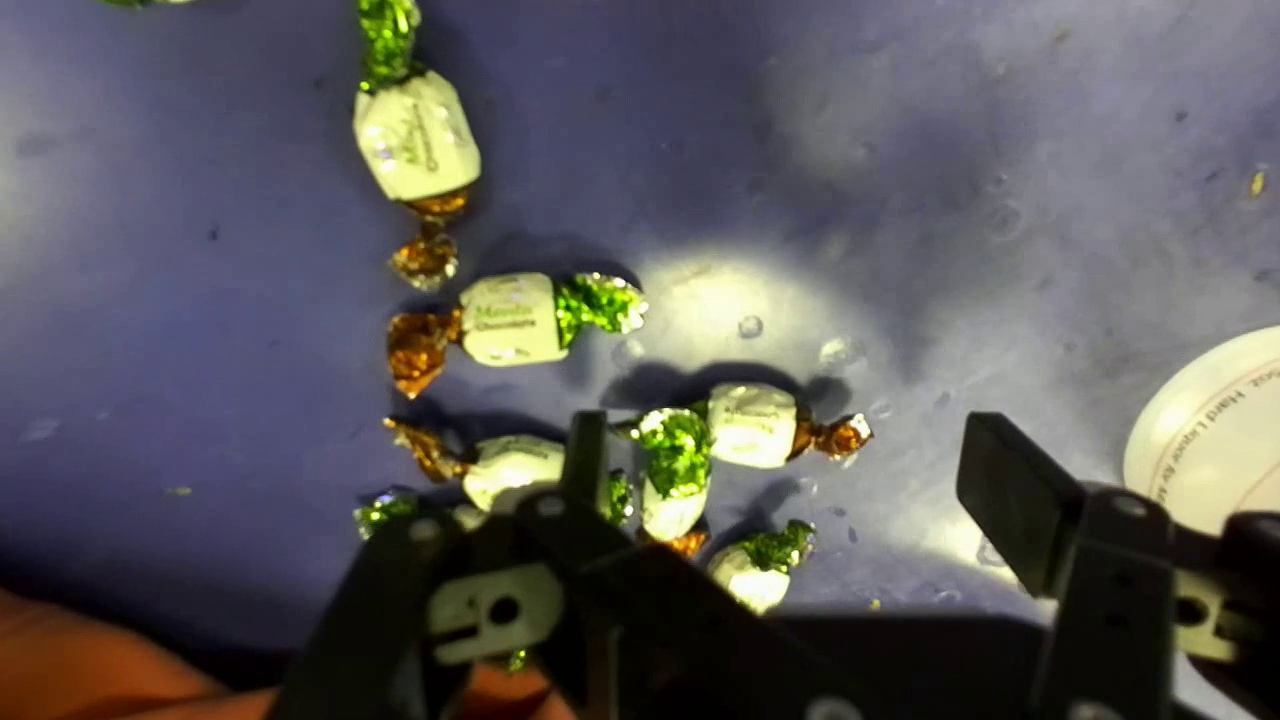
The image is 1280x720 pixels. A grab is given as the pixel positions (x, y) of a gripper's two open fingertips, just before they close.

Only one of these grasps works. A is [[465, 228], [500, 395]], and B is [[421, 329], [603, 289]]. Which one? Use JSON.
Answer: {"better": "A", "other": "too_narrow"}

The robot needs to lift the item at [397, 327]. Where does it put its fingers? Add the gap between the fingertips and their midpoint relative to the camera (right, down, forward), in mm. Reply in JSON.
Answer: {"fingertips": [[480, 221], [539, 387]], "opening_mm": 42, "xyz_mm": [-30, -12, 163]}

